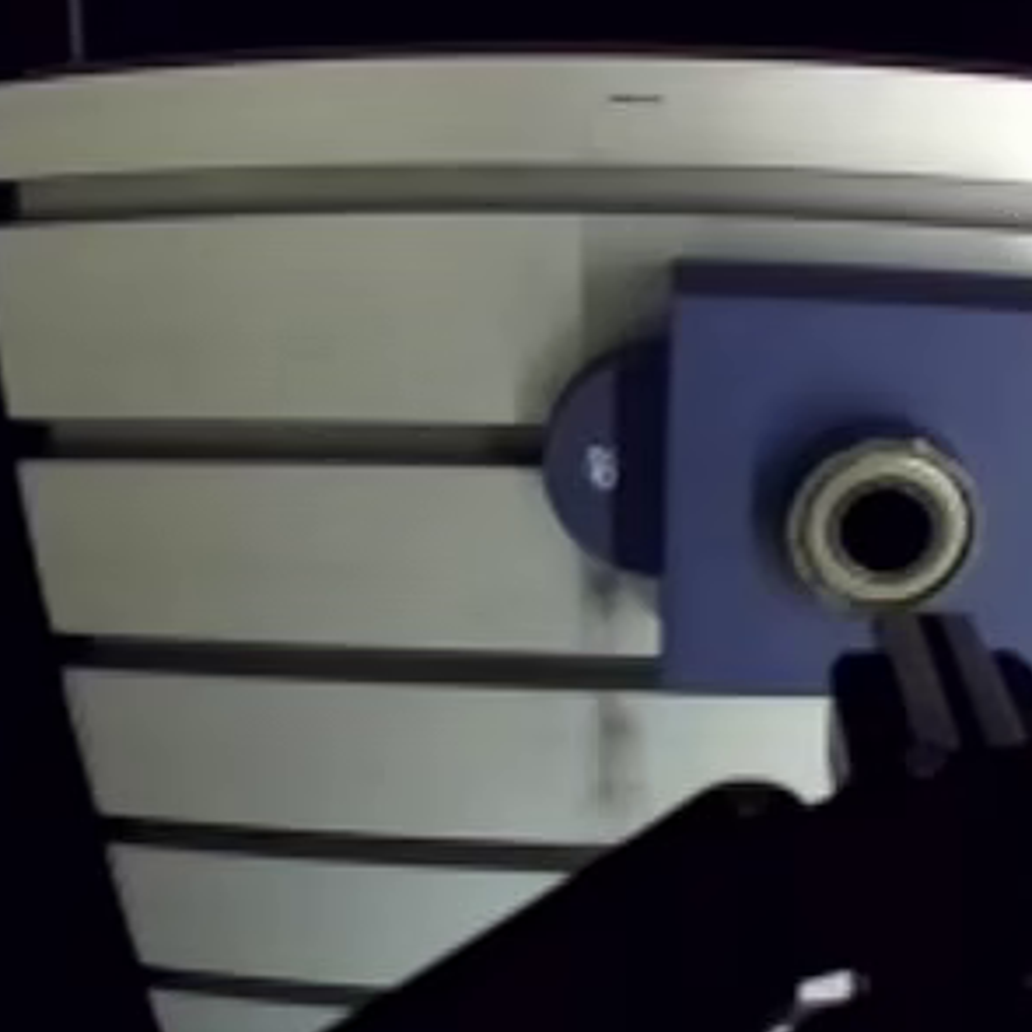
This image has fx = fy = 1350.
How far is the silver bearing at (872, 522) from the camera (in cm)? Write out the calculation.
Real size ≈ 3.2 cm
Opposite edges: (788, 522), (974, 522)
Size in pixels = 974 - 788 = 186 px
Depth = focal length * real size / size in pixels = 1350 * 3.2 / 186 = 23.2 cm
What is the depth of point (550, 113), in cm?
22.9
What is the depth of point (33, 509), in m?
0.259
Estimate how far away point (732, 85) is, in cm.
22.7
